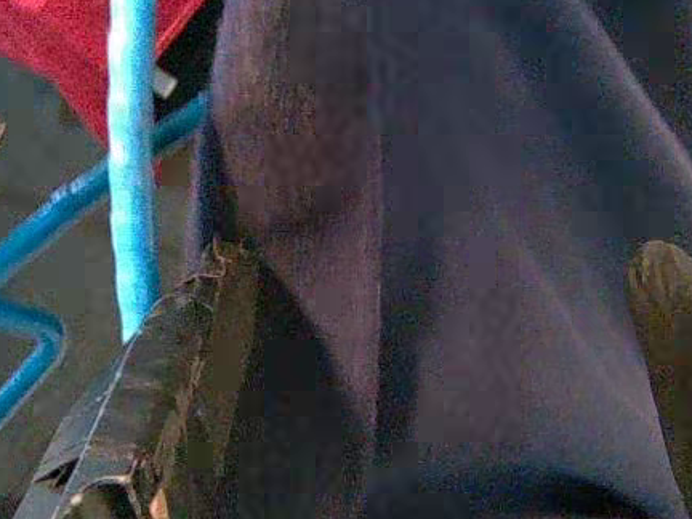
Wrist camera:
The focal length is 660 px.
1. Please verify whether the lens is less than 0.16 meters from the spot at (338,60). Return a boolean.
true
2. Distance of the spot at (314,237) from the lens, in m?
0.099 meters
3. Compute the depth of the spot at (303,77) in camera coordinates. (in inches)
3.6 inches
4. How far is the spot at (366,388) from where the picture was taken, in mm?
101 millimeters
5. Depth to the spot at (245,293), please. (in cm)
9.5 centimeters
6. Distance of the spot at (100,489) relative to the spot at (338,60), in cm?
5.9 centimeters
